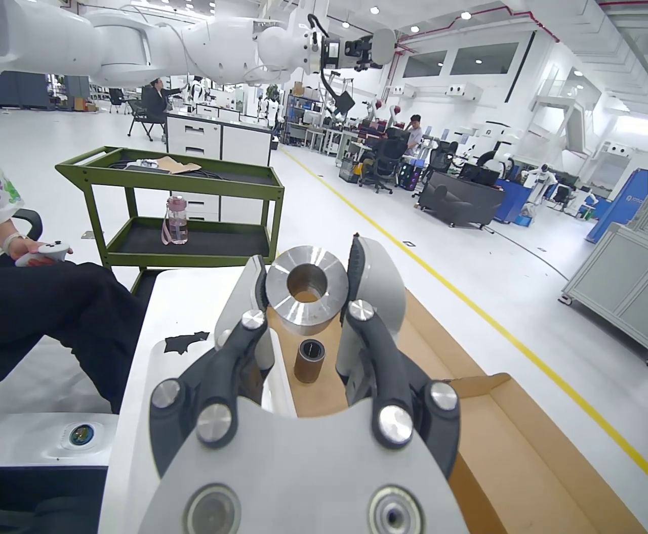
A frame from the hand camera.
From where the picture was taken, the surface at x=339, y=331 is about 0.6 m away.
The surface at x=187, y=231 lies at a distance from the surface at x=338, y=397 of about 1.1 m.
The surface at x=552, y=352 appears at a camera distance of 1.5 m.
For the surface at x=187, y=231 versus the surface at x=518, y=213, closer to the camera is the surface at x=187, y=231.
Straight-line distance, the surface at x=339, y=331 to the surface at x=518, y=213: 4.8 m.
